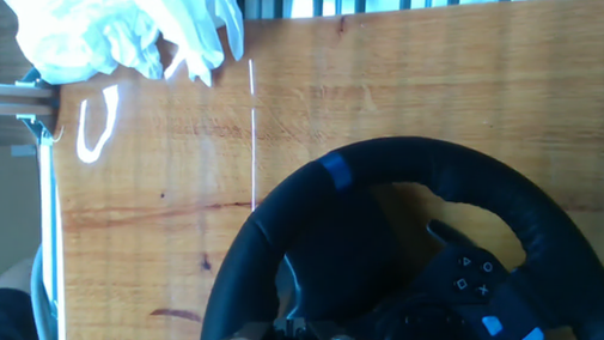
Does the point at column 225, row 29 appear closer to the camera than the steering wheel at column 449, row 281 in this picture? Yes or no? No.
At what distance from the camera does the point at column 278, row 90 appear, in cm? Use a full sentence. The distance between the lens and the point at column 278, row 90 is 51.4 cm.
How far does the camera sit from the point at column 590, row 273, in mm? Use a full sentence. Looking through the camera, the point at column 590, row 273 is about 346 mm away.
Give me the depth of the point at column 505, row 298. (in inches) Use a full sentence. The camera sees the point at column 505, row 298 at a depth of 13.3 in.
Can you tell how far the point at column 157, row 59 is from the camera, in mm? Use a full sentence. The point at column 157, row 59 is at a depth of 547 mm.
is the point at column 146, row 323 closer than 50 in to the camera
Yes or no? Yes.
